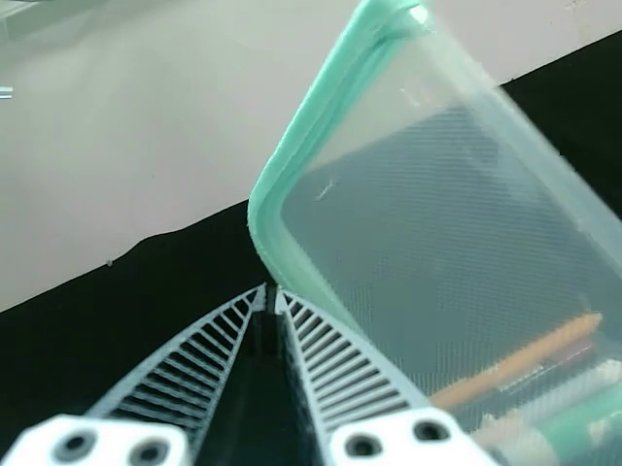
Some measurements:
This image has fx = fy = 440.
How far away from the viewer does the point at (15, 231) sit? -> 14.9 in, roughly.
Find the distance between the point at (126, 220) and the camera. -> I'd say 15.1 in.
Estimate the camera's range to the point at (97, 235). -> Maybe 14.9 in.
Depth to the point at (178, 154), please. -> I'd say 15.6 in.
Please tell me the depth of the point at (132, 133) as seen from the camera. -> Estimated at 15.3 in.
